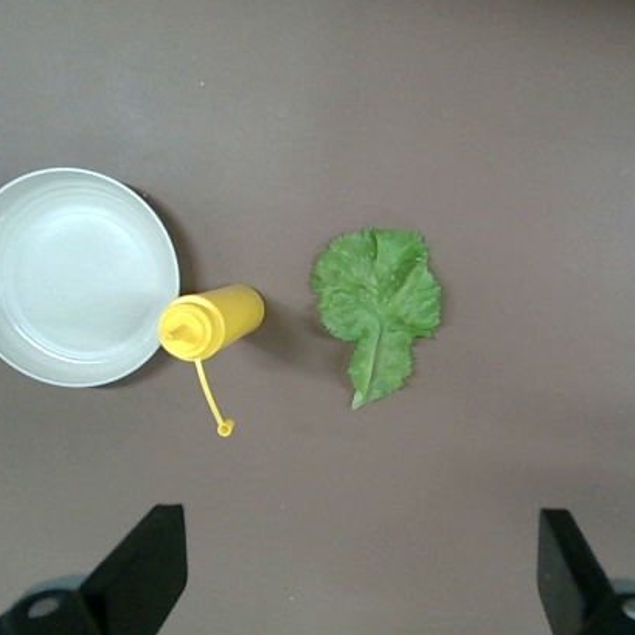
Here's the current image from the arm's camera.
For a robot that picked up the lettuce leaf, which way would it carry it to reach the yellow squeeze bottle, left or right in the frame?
left

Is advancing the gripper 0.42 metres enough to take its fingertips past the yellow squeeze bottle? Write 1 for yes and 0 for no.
1

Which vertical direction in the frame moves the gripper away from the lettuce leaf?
down

